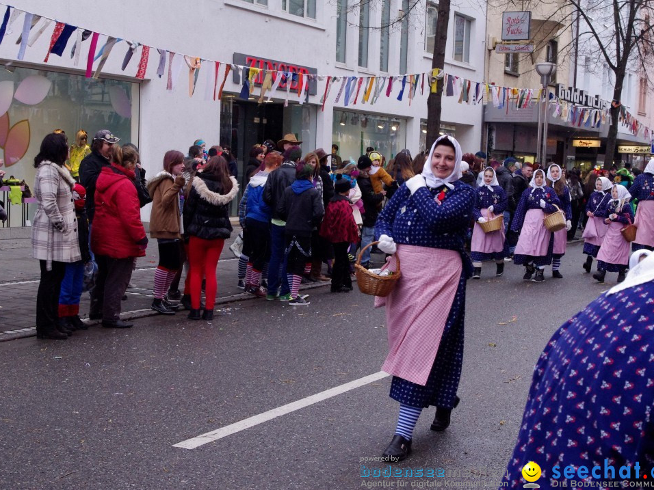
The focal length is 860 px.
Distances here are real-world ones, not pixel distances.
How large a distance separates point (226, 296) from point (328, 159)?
7209 mm

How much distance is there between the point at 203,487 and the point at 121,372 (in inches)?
101

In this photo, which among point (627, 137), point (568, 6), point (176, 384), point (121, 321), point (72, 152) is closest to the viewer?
point (176, 384)

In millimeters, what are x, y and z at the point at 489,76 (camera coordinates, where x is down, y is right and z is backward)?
(-5681, 5460, -28964)

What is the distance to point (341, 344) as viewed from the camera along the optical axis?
789 cm

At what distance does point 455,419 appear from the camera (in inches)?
218

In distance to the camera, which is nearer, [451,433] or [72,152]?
[451,433]

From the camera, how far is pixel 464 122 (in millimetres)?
27914

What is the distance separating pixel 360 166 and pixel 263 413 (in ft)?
24.1

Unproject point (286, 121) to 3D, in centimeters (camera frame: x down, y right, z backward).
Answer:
(-299, -99, -2083)

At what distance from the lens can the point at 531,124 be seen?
31078 mm

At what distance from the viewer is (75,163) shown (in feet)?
39.5

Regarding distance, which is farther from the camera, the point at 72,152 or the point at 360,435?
the point at 72,152

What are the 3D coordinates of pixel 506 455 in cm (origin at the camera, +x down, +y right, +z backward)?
(119, 102, -488)

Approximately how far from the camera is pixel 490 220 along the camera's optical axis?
1309 cm

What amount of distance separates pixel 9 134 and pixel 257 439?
35.5 feet

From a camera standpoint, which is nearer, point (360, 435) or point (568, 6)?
point (360, 435)

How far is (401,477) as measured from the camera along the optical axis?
4516mm

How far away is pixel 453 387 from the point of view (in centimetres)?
503

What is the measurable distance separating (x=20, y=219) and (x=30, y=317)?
6.44m

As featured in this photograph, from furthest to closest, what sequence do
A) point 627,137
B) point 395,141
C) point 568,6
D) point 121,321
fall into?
point 627,137 → point 568,6 → point 395,141 → point 121,321

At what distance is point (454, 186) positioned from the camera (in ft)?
16.4

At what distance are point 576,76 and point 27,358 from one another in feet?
102
